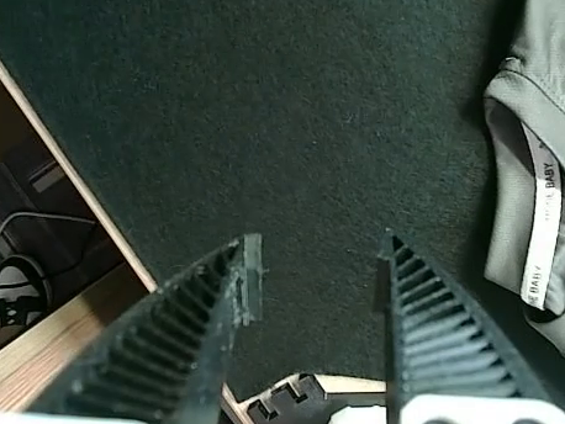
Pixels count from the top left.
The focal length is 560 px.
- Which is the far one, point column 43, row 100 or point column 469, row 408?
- point column 43, row 100
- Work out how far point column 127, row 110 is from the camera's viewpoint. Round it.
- around 27 cm
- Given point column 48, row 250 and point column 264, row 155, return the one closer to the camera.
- point column 264, row 155
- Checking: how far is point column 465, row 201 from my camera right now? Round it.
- around 25 cm
